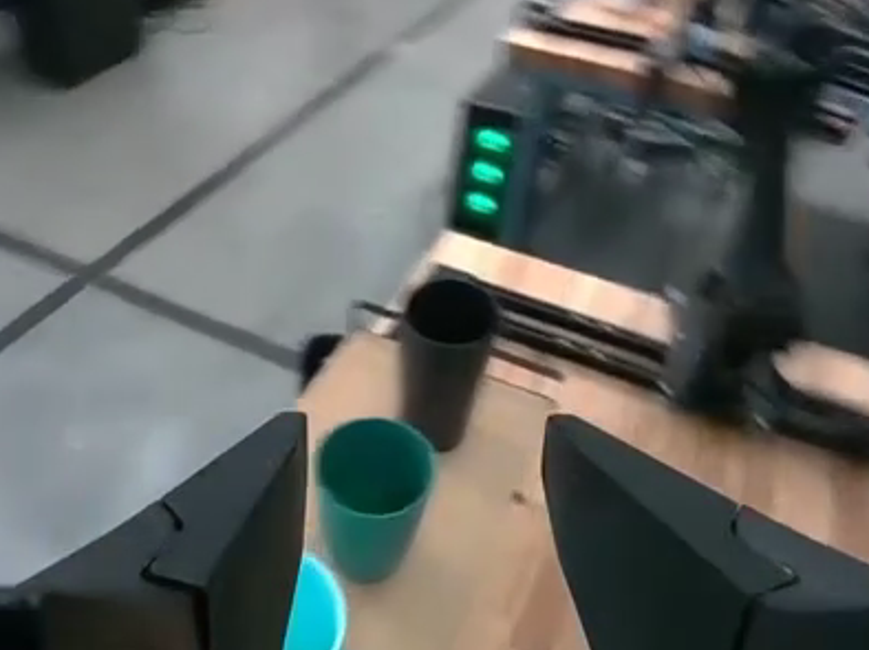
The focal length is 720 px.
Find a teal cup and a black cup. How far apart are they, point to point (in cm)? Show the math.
Teal cup: at (376, 461), depth ≈ 49.3 cm
Black cup: at (453, 311), depth ≈ 56.3 cm
Gap across the image ≈ 12.1 cm
Depth gap = 56.3 - 49.3 = 7.0 cm
Straight-line distance = sqrt(gap across the image^2 + depth gap^2) = sqrt(12.1^2 + 7.0^2) = 14.0 cm
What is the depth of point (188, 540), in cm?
6.7
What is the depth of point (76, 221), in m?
2.65
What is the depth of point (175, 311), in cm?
225.9
